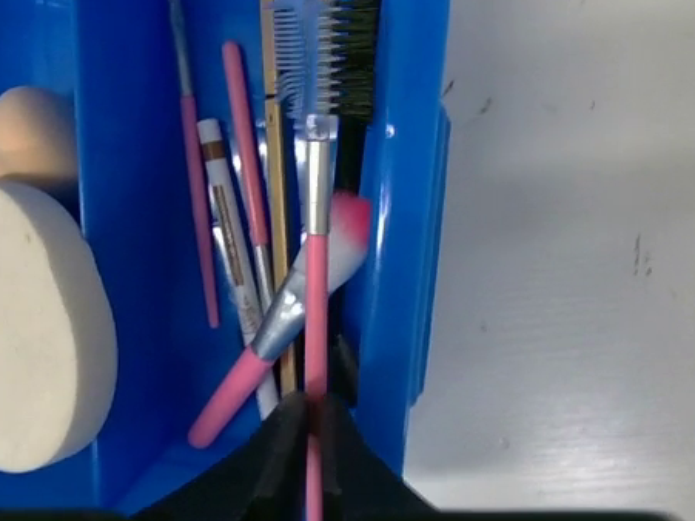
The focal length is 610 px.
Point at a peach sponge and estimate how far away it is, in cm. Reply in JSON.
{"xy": [23, 127], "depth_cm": 17.9}
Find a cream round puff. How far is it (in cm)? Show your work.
Pixel: (8, 335)
Endpoints: (9, 184), (9, 472)
Span in the image = 472 - 184 = 288 px
Real span: about 8.4 cm
Depth = focal length * real span / span in the image = 610 * 8.4 / 288 = 17.8 cm
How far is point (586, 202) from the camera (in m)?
0.20
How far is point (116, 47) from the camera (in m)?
0.17
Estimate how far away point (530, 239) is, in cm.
20.8
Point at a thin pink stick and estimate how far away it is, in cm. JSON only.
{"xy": [316, 273], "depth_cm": 13.9}
